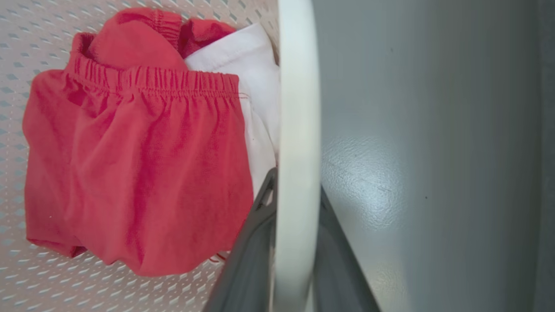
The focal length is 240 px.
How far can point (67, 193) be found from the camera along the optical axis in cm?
18.8

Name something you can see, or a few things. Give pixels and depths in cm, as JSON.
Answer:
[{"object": "red cloth", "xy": [133, 165], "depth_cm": 14.0}]

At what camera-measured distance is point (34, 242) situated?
0.197 metres

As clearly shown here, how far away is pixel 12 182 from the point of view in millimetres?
191

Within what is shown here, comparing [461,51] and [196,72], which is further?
[461,51]

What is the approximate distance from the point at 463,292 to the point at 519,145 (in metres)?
0.121

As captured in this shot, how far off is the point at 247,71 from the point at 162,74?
0.174 ft

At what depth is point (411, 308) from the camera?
0.609 feet

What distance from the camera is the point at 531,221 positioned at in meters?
0.170

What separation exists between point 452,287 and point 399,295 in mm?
40

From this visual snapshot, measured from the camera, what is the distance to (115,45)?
0.155m

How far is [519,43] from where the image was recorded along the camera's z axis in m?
0.180

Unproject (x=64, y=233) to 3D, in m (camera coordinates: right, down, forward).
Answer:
(-0.173, 0.064, 0.193)

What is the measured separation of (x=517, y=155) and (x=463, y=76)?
0.073m

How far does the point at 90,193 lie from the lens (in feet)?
0.533

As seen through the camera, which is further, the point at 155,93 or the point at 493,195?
the point at 493,195

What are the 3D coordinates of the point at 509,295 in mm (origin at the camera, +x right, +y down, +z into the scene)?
(175, 106, 170)
